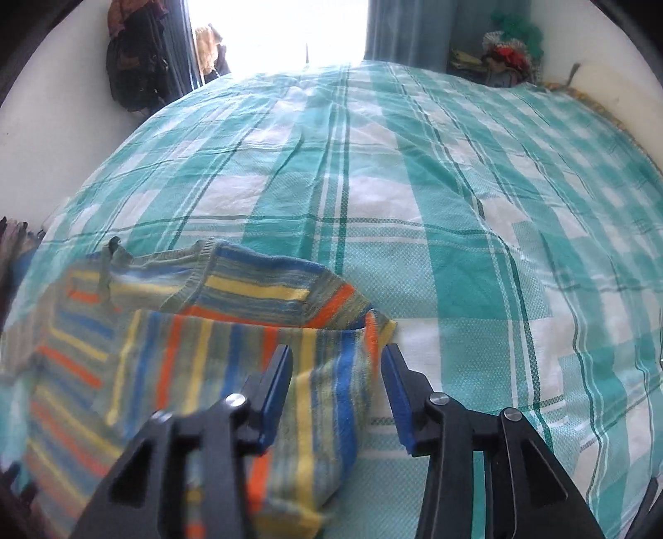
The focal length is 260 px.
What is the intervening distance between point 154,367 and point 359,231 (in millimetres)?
206

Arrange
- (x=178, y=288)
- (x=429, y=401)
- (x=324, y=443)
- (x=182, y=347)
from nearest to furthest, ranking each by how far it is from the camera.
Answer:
(x=429, y=401) < (x=324, y=443) < (x=182, y=347) < (x=178, y=288)

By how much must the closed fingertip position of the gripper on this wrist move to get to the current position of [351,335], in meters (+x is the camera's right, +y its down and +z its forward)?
(0.010, -0.003, 0.038)

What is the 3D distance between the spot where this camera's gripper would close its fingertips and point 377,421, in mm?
52

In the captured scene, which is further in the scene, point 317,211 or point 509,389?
point 317,211

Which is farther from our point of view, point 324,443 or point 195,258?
point 195,258

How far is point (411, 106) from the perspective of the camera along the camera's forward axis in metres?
0.45

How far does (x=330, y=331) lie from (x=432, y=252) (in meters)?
0.11

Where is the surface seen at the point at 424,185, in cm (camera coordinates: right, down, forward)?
(10.4, -11.6, 26.8)

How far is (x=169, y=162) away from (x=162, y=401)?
1.288 feet

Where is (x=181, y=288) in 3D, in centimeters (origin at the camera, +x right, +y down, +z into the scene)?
(-12.7, 0.3, 18.4)

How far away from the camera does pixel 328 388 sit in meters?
0.14

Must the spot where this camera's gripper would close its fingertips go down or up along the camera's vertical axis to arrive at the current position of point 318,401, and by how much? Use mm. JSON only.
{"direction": "down", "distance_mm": 33}

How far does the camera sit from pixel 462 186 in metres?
0.27

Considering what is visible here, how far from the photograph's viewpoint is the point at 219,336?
0.16m

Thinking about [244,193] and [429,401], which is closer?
[429,401]

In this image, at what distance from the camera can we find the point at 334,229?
0.731ft

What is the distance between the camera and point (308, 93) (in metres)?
0.50

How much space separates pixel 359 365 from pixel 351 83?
0.76 m

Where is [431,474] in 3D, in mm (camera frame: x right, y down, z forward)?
(25, 49, 49)

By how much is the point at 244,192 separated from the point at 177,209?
0.09 metres

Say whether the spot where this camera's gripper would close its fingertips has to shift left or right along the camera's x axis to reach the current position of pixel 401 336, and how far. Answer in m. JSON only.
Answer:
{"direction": "right", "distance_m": 0.045}

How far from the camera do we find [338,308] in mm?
178

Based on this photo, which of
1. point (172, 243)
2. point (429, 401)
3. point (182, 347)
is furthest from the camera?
point (172, 243)

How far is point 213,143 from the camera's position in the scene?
35.1 centimetres

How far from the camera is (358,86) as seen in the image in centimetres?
54.5

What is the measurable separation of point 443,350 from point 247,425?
0.460 ft
